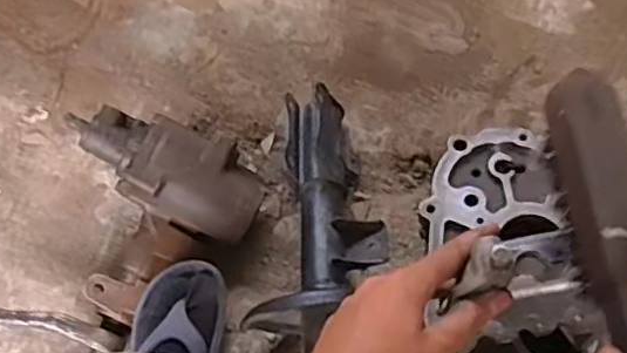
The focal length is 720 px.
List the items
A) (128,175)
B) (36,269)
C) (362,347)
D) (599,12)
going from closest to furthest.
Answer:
(362,347) → (128,175) → (36,269) → (599,12)

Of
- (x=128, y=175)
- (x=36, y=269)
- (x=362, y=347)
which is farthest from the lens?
(x=36, y=269)

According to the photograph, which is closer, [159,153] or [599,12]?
[159,153]

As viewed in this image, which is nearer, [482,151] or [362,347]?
[362,347]

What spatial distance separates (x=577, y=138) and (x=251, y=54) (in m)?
0.727

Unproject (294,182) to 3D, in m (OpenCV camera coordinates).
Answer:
(-0.022, 0.008, 0.883)

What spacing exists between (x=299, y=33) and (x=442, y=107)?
231 millimetres

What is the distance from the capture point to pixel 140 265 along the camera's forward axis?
2.817 ft

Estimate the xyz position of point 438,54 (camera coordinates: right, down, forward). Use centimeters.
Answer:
(17.6, -17.0, 101.2)

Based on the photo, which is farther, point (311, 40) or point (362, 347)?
point (311, 40)

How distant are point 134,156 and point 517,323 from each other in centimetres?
49.7

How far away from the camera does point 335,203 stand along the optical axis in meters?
0.846

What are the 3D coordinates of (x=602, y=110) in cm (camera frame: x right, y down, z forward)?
(14.7, -3.3, 36.3)

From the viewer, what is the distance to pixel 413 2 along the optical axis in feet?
3.447

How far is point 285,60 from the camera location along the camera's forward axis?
102.6 cm

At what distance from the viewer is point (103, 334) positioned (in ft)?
2.754

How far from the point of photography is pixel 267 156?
98.7 centimetres

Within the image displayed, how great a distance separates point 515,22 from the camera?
1.027 metres

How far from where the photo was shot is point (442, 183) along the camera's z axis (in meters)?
0.656

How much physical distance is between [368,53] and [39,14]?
0.499 meters

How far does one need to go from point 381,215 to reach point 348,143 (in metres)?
0.108

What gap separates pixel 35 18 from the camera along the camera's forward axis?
43.53 inches
